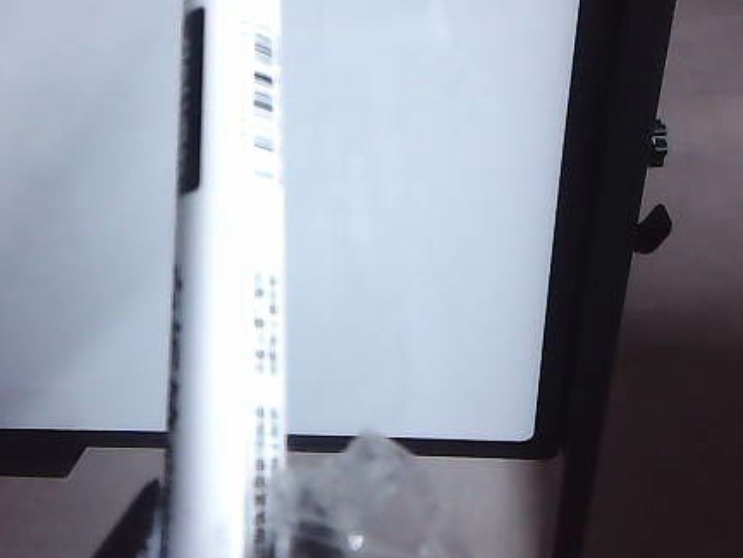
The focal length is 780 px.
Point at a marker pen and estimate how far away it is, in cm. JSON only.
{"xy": [229, 231], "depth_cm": 10.3}
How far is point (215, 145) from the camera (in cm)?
10.8
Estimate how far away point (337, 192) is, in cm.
42.5
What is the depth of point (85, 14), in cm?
38.3
